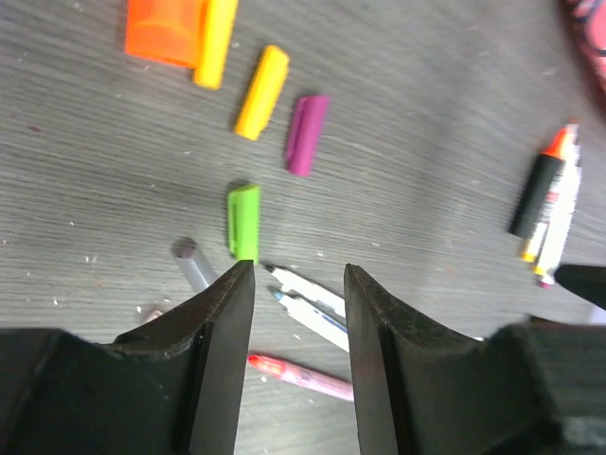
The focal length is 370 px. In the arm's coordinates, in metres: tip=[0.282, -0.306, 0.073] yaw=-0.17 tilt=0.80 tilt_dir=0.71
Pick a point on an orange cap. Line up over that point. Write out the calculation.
Orange cap: at (163, 27)
Going straight down, the gripper lands at: (247, 239)
Gap right in the picture ≈ -0.034 m
Gap up in the picture ≈ 0.091 m
Picture right, in the arm's axes = (cos(yaw), sin(yaw)) = (cos(-0.17), sin(-0.17)) = (0.986, -0.169)
Picture up, in the arm's axes = (-sin(yaw), cos(yaw)) = (0.169, 0.986)
Move = gap right × picture right + gap up × picture up = -0.034 × (0.986, -0.169) + 0.091 × (0.169, 0.986) = (-0.018, 0.095) m
New position = tip + move = (0.282, -0.306) + (-0.018, 0.095) = (0.264, -0.211) m
Length of the move = √((-0.018)² + 0.095²) = 0.097 m
Lined up to begin with (within 0.02 m)? 0.097 ≥ 0.02, so no
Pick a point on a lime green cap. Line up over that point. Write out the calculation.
Lime green cap: at (244, 198)
Going straight down, the gripper lands at: (247, 239)
Gap right in the picture ≈ -0.002 m
Gap up in the picture ≈ 0.021 m
Picture right, in the arm's axes = (cos(yaw), sin(yaw)) = (cos(-0.17), sin(-0.17)) = (0.986, -0.169)
Picture up, in the arm's axes = (-sin(yaw), cos(yaw)) = (0.169, 0.986)
Move = gap right × picture right + gap up × picture up = -0.002 × (0.986, -0.169) + 0.021 × (0.169, 0.986) = (0.002, 0.021) m
New position = tip + move = (0.282, -0.306) + (0.002, 0.021) = (0.284, -0.285) m
Length of the move = √(0.002² + 0.021²) = 0.021 m
Lined up to begin with (within 0.02 m)? 0.021 ≥ 0.02, so no
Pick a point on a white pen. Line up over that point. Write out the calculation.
White pen: at (312, 291)
Going straight down, the gripper lands at: (247, 239)
Gap right in the picture ≈ 0.044 m
Gap up in the picture ≈ -0.043 m
Picture right, in the arm's axes = (cos(yaw), sin(yaw)) = (cos(-0.17), sin(-0.17)) = (0.986, -0.169)
Picture up, in the arm's axes = (-sin(yaw), cos(yaw)) = (0.169, 0.986)
Move = gap right × picture right + gap up × picture up = 0.044 × (0.986, -0.169) + (-0.043) × (0.169, 0.986) = (0.036, -0.050) m
New position = tip + move = (0.282, -0.306) + (0.036, -0.050) = (0.318, -0.356) m
Length of the move = √(0.036² + (-0.050)²) = 0.062 m
Lined up to begin with (within 0.02 m)? 0.062 ≥ 0.02, so no
